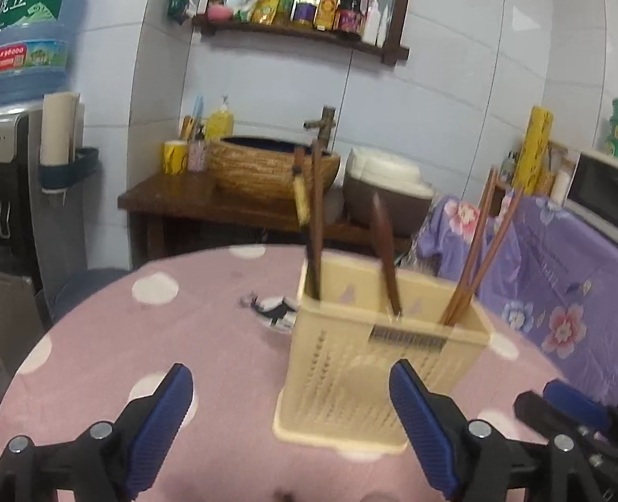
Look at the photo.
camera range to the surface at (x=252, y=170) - 30.5 in
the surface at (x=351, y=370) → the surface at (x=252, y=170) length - 25.8 in
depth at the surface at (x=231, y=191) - 33.3 in
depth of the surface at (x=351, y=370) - 8.2 in
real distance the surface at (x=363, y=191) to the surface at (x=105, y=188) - 28.5 in
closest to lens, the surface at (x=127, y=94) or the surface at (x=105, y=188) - The surface at (x=127, y=94)
